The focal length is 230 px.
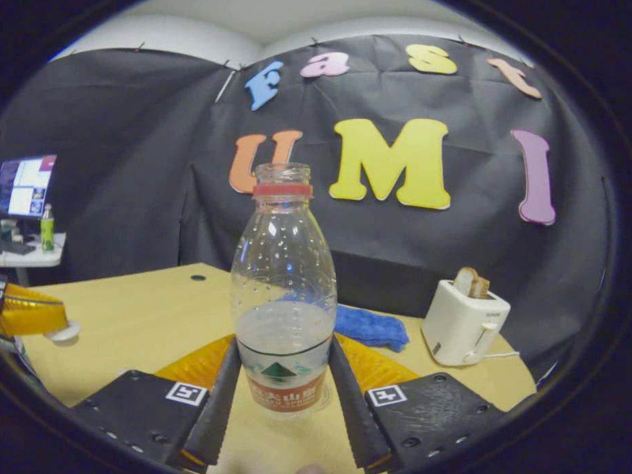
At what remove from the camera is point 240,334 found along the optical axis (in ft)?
0.344

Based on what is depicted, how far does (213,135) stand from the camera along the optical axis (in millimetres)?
1021

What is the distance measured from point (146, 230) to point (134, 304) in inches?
24.60

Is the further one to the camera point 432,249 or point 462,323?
point 432,249

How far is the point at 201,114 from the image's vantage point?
1.019 metres

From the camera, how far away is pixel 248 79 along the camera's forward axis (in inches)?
39.25

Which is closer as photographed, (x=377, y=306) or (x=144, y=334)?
(x=144, y=334)

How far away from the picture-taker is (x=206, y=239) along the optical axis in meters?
0.952

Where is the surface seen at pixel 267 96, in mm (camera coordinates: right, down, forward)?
(-219, -823, 895)

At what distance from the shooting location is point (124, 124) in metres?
0.643

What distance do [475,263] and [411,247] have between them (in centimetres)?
19.7

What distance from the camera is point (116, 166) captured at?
0.673 metres

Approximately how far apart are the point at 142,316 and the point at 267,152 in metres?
0.802

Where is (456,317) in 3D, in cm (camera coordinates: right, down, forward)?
(27.9, 17.1, 33.6)

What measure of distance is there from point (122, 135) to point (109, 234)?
0.578m

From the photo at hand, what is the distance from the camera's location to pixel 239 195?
0.865 meters

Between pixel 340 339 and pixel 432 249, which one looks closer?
pixel 340 339

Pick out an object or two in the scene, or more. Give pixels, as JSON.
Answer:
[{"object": "water bottle", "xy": [283, 296]}]
